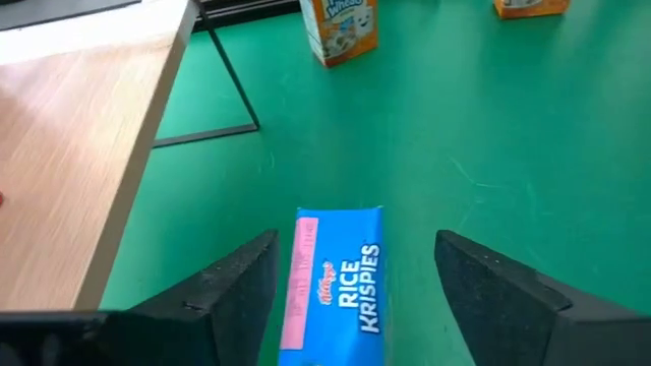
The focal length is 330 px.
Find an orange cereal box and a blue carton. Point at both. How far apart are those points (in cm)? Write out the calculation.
Orange cereal box: at (340, 19), depth ~ 35.2 cm
Blue carton: at (333, 324), depth ~ 11.9 cm
Difference across the image ~ 22.9 cm
Depth difference = 35.2 - 11.9 = 23.3 cm
Distance = sqrt(difference across the image**2 + depth difference**2) = sqrt(22.9**2 + 23.3**2) = 32.7 cm
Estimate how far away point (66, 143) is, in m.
0.17
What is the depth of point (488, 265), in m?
0.08
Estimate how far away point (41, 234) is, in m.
0.14
